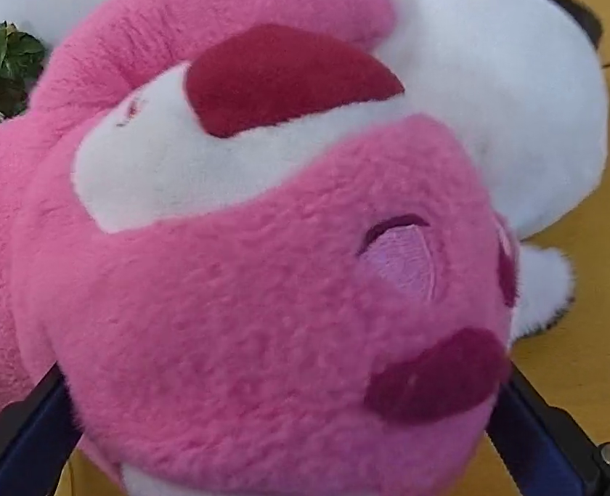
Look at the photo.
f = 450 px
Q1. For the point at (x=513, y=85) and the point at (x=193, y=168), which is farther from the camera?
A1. the point at (x=513, y=85)

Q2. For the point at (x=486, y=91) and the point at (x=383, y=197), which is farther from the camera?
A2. the point at (x=486, y=91)

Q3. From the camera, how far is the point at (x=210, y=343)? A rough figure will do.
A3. approximately 75 millimeters

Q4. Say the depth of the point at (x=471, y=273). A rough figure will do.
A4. approximately 77 millimeters

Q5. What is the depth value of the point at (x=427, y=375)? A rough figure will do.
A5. approximately 72 millimeters

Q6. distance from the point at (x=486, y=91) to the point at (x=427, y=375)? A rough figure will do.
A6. approximately 110 millimeters

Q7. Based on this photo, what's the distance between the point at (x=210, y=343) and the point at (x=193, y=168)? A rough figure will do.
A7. approximately 35 millimeters

